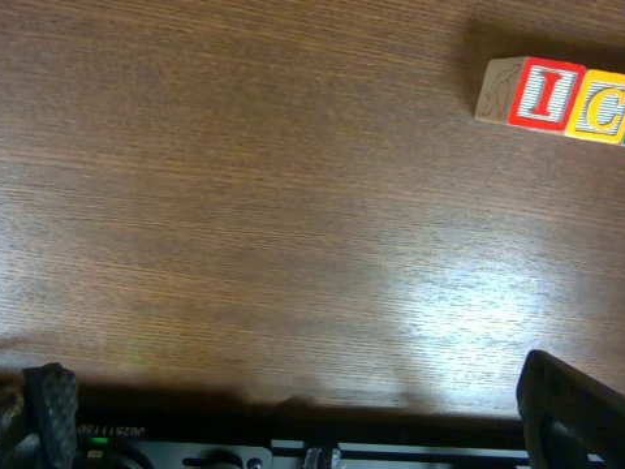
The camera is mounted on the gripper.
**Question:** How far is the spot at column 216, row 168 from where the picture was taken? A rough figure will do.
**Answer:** ~22 cm.

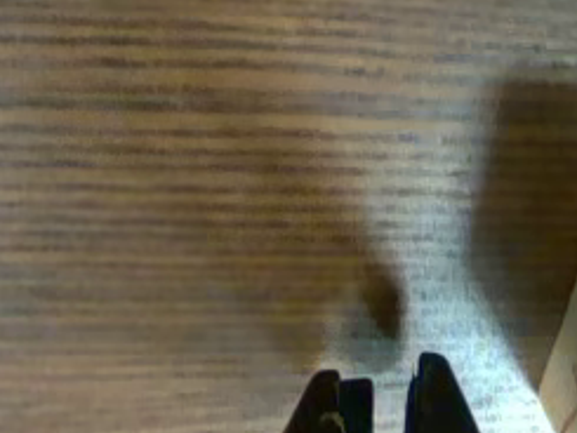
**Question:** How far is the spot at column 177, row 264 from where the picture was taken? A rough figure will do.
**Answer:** ~9 cm.

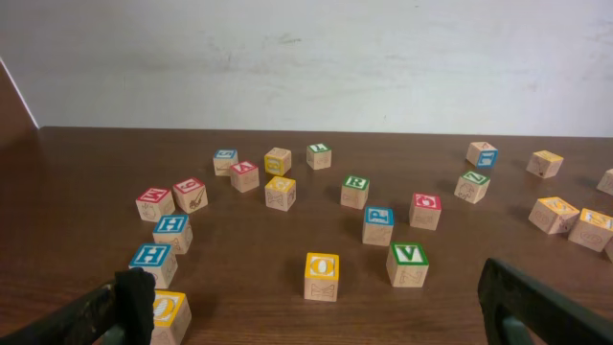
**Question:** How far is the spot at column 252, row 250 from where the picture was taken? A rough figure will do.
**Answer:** ~34 cm.

